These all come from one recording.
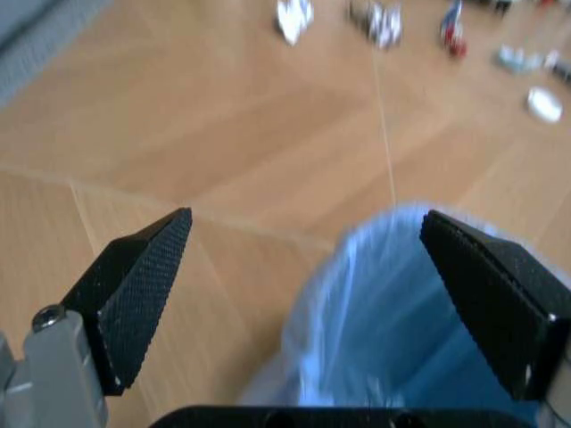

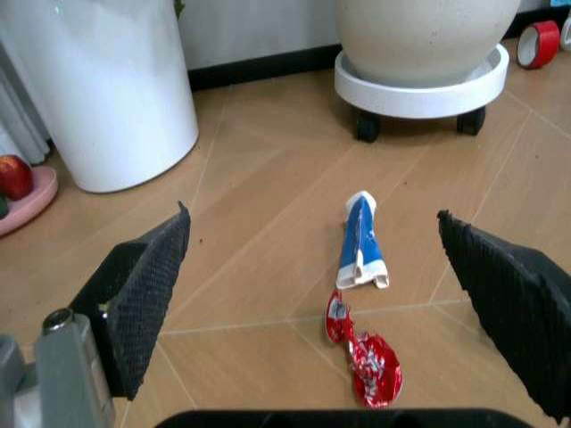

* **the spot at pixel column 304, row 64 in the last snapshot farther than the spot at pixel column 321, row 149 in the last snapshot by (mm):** 353
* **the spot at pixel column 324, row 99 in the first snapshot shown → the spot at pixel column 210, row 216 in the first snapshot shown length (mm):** 362
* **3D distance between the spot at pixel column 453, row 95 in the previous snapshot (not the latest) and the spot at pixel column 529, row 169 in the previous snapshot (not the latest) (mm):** 226
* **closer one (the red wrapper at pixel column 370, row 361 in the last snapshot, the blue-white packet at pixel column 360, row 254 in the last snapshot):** red wrapper
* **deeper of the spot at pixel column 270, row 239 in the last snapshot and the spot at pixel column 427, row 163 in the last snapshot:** spot at pixel column 427, row 163 in the last snapshot
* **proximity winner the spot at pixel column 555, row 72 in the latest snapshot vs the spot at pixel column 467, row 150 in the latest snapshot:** spot at pixel column 467, row 150 in the latest snapshot
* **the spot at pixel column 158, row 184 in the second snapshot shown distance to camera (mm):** 696
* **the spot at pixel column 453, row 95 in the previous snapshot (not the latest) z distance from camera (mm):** 777
